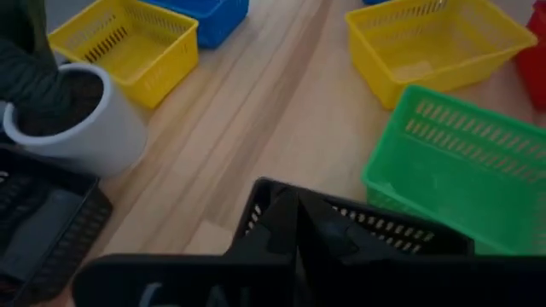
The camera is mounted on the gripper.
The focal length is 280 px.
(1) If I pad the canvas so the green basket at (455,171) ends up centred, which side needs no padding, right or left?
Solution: left
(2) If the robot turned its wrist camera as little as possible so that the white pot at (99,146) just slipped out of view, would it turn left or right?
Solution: right
